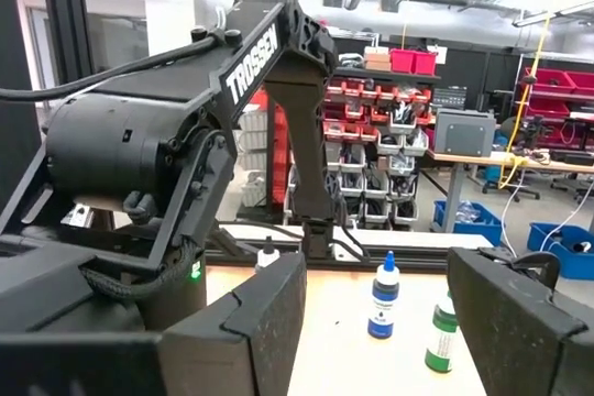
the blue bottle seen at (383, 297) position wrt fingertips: right by 3.6 cm, down by 21.2 cm and forward by 27.3 cm
